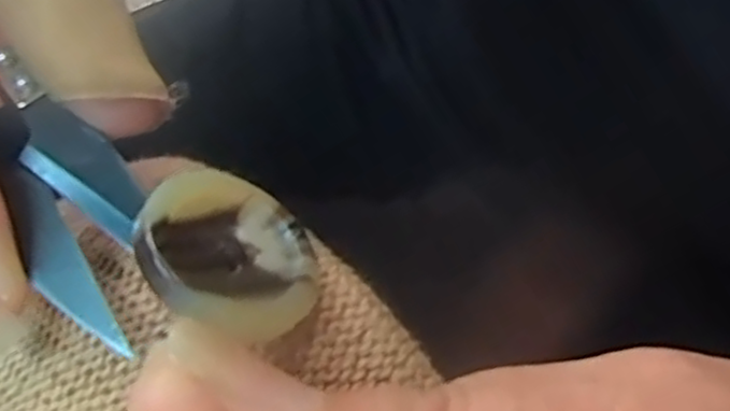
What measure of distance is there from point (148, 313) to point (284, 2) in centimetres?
31.8

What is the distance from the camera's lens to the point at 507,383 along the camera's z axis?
0.287 feet

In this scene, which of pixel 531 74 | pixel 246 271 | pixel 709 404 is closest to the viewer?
pixel 709 404

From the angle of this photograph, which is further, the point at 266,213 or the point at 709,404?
the point at 266,213

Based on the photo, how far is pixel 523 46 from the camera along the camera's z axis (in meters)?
0.269

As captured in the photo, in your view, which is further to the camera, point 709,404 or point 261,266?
point 261,266

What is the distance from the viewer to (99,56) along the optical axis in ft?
0.340

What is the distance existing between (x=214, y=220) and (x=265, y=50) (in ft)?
0.989

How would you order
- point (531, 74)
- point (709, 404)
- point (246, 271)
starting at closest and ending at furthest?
point (709, 404) < point (246, 271) < point (531, 74)

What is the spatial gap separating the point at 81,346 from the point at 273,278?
0.030 meters

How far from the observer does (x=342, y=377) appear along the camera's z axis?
10.8 centimetres

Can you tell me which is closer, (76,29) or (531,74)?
(76,29)

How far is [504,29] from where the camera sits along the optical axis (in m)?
0.275

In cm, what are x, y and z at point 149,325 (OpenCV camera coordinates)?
(-3.0, 1.7, 10.5)

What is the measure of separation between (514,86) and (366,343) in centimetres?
20.3

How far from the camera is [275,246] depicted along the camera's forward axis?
110 millimetres

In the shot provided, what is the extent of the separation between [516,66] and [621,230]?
3.08 inches

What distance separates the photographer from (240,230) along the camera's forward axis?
108 millimetres

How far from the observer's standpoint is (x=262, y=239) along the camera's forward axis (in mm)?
110

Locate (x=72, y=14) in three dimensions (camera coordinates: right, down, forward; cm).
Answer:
(-4.0, -2.6, 10.3)

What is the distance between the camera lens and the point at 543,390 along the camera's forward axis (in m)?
0.086

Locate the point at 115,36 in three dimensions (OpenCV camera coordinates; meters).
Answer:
(-0.035, -0.024, 0.106)
